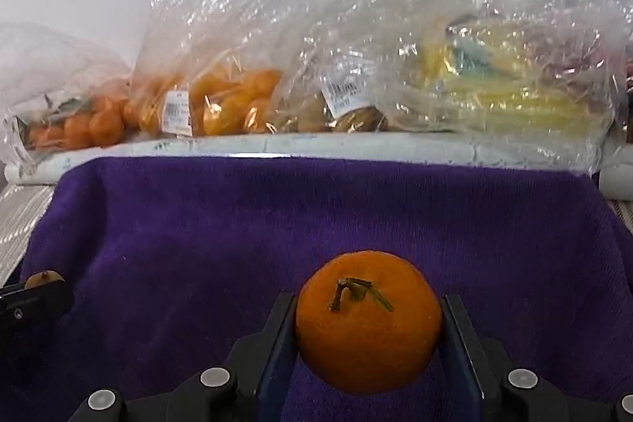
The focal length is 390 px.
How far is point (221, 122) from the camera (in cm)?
27.3
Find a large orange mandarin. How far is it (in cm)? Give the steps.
Pixel: (366, 312)
Edges: (296, 322), (440, 322)
Size in the image = 440 - 296 = 144 px
Real size ≈ 3.9 cm
Depth = focal length · real size / size in the image = 390 · 3.9 / 144 = 10.6 cm
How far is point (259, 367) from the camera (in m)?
0.08
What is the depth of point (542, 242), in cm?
16.3
